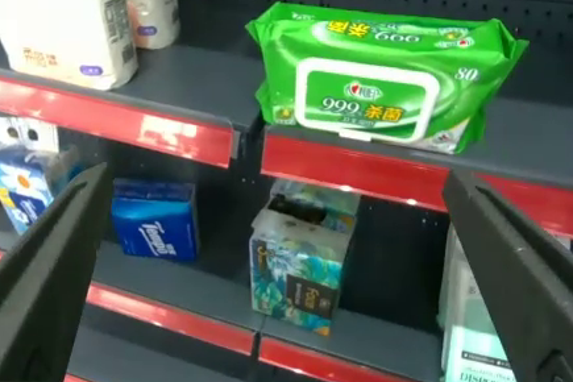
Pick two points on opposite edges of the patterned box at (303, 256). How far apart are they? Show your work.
Actual size ≈ 12.9 cm
Edges: (250, 244), (342, 265)
Apparent size = √((342 − 250)² + (265 − 244)²) = 94 px
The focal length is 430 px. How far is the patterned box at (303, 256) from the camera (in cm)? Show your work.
Depth = focal length × actual size ÷ apparent size = 430 × 12.9 ÷ 94 = 59.0 cm
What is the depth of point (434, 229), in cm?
83.1
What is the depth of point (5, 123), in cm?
74.0
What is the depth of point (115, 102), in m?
0.46
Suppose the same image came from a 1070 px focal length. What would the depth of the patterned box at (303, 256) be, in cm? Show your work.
Depth = focal length × actual size ÷ apparent size = 1070 × 12.9 ÷ 94 = 146.8 cm
